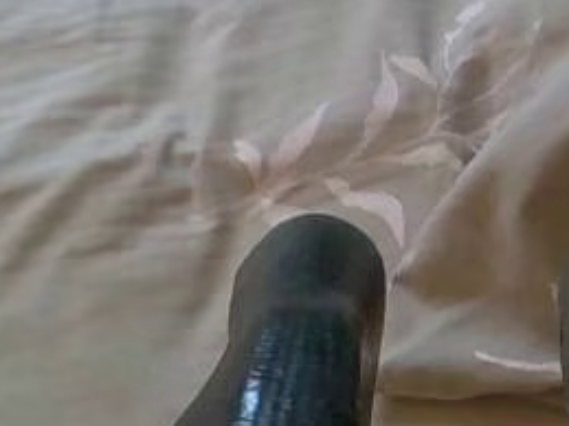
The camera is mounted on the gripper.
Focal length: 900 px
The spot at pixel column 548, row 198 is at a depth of 30.7 cm.
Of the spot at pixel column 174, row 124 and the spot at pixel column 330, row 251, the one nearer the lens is the spot at pixel column 330, row 251.
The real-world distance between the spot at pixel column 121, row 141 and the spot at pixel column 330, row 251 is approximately 36.0 cm.
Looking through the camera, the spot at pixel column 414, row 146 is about 40.4 cm away.
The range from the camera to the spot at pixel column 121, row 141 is 43.7 cm.
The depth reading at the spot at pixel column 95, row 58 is 47.1 cm.
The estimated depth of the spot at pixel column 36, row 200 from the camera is 42.5 cm.
